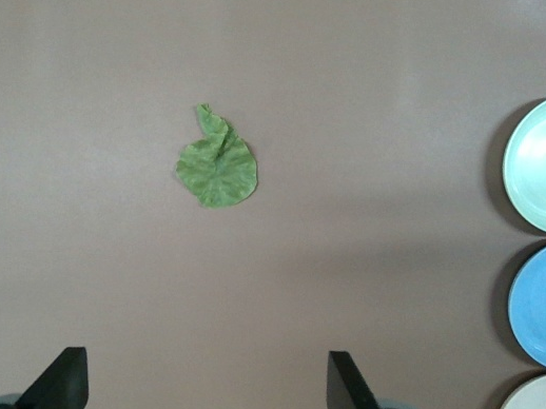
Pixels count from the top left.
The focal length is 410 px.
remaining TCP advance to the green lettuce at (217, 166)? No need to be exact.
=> 17 inches
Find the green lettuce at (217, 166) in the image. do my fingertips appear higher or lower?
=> lower
